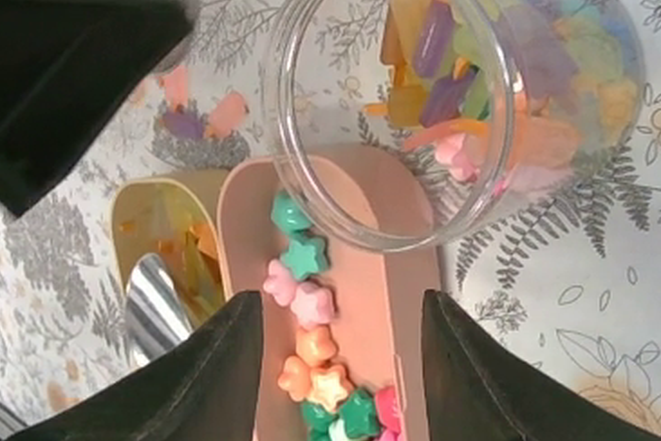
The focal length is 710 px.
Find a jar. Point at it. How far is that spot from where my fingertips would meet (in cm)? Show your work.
Where the fingertips would meet: pixel (340, 309), depth ≈ 14.9 cm
Jar: pixel (488, 69), depth ≈ 17.6 cm
Ahead = object depth − fingertip depth = 17.6 − 14.9 = 2.7 cm
Right of the fingertips ≈ 3.6 cm
Down from the fingertips ≈ -5.6 cm
Total distance = √(ahead² + right² + down²) = √(2.7² + 3.6² + (-5.6)²) = 7.2 cm
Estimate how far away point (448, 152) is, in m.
0.260
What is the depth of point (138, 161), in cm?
45.4
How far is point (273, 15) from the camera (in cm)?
34.7
